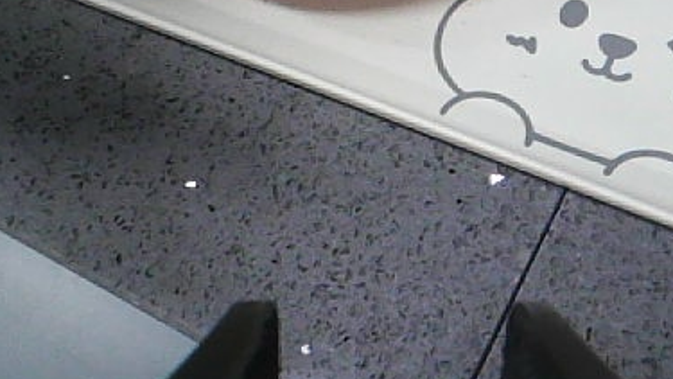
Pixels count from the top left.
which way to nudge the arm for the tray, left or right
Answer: right
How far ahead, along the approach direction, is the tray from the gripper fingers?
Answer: about 169 millimeters
